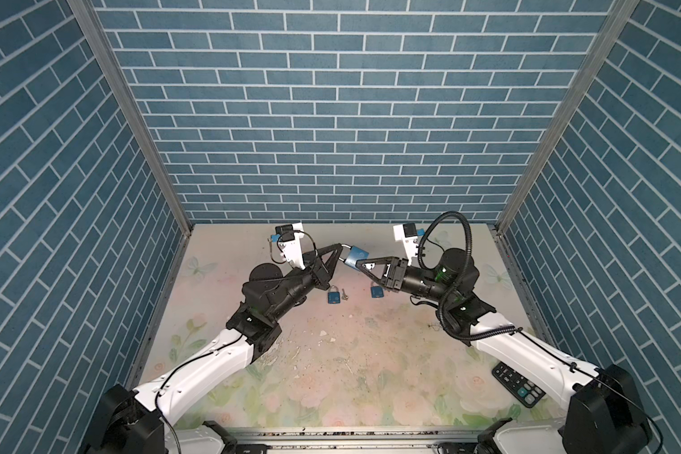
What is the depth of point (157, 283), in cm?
108.2
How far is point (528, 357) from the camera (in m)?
0.501
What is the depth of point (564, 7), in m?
0.755
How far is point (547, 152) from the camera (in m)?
1.018
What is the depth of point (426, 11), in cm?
74.8
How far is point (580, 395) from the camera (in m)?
0.428
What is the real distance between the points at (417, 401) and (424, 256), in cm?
40.2
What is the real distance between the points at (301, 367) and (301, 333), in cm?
10.0
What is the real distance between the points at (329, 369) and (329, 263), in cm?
34.6
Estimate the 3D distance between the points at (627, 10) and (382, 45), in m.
0.539
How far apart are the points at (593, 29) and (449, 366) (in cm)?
89.7
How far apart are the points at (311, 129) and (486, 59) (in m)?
0.487
